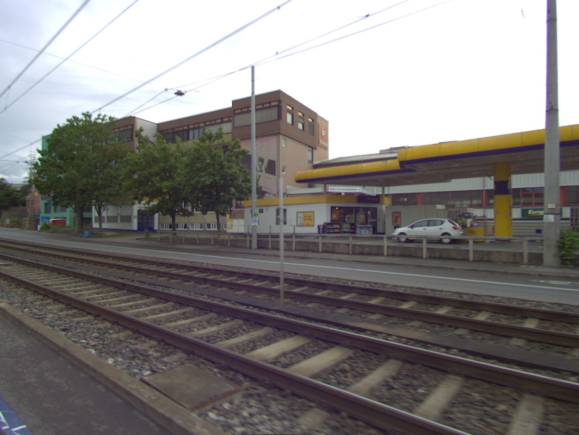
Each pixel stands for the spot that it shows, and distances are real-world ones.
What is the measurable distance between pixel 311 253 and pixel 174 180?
13982 mm

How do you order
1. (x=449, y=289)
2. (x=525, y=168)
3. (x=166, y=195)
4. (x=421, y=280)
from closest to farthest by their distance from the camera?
(x=449, y=289) < (x=421, y=280) < (x=525, y=168) < (x=166, y=195)

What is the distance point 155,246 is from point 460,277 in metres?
26.2

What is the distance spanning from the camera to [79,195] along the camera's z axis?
146ft

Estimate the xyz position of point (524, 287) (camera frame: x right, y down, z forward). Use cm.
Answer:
(677, 195, 1067)

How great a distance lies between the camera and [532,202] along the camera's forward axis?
1480 inches

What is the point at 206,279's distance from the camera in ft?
37.3

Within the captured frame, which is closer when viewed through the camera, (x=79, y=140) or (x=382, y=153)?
(x=79, y=140)

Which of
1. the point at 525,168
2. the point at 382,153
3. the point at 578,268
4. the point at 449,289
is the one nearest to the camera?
the point at 449,289

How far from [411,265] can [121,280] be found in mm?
11695

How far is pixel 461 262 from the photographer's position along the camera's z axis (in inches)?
649

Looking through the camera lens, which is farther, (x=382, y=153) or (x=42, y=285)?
(x=382, y=153)

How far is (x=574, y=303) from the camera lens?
26.1ft

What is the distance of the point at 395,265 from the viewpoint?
16119 millimetres

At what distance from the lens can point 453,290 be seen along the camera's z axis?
383 inches

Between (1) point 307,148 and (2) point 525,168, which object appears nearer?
(2) point 525,168

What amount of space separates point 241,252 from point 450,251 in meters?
13.0

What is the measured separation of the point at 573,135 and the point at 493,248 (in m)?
6.22

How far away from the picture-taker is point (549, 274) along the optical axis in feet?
42.4

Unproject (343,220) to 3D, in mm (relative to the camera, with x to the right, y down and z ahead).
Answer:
(4885, 244, 33258)

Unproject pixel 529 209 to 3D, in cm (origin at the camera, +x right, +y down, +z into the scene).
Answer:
(2433, -79, 3757)

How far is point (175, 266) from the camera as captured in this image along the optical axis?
14416mm

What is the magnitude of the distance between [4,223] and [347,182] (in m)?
79.7
